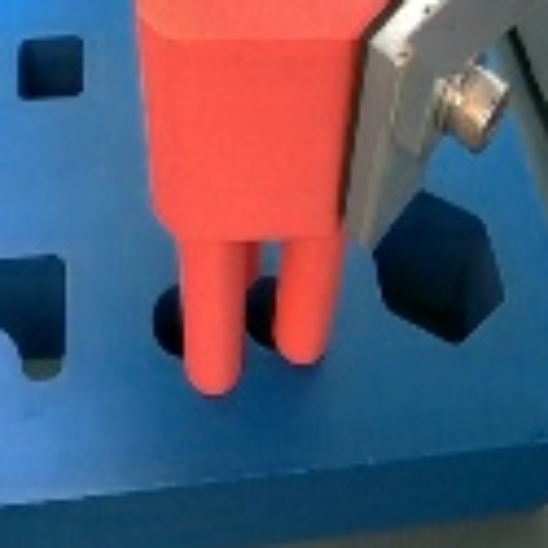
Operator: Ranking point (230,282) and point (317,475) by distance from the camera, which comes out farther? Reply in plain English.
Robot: Probably point (317,475).
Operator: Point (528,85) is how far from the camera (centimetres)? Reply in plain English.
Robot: The depth is 32.7 cm.
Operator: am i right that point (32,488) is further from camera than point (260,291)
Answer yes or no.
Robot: no
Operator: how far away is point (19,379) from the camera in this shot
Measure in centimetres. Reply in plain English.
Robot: About 18.7 cm from the camera.
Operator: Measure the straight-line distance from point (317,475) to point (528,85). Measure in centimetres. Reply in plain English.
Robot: roughly 20.6 cm
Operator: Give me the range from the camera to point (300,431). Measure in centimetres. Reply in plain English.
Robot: Depth: 19.0 cm.
